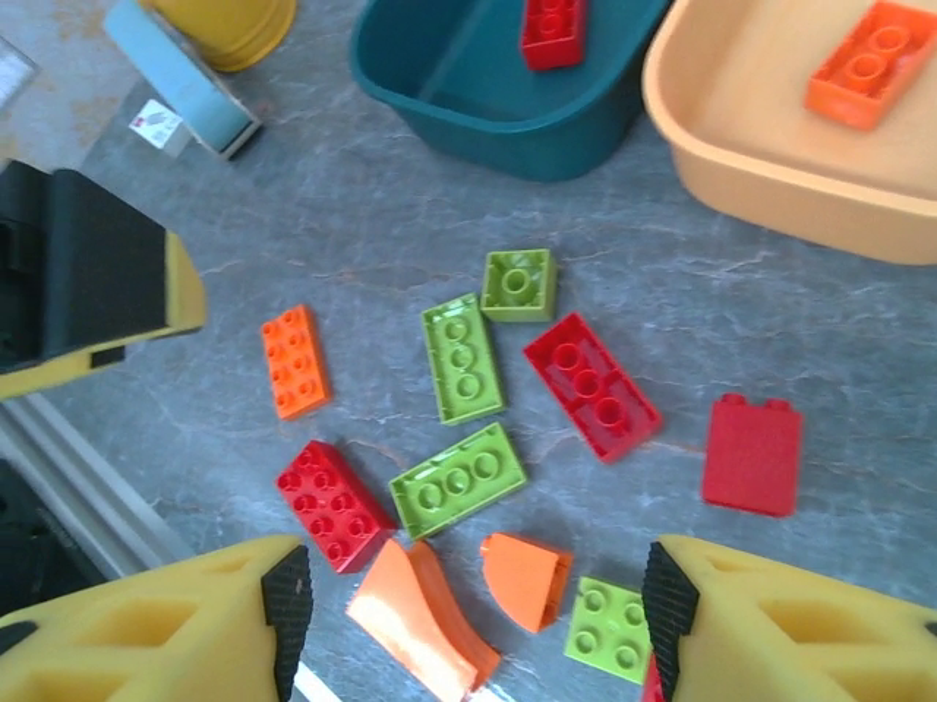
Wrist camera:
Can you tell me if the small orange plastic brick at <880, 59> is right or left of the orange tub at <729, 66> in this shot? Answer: Right
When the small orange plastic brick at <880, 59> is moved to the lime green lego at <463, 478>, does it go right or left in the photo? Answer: Left
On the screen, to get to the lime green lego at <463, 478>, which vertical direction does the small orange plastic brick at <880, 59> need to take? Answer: Down
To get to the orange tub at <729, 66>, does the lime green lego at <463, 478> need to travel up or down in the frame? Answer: Up
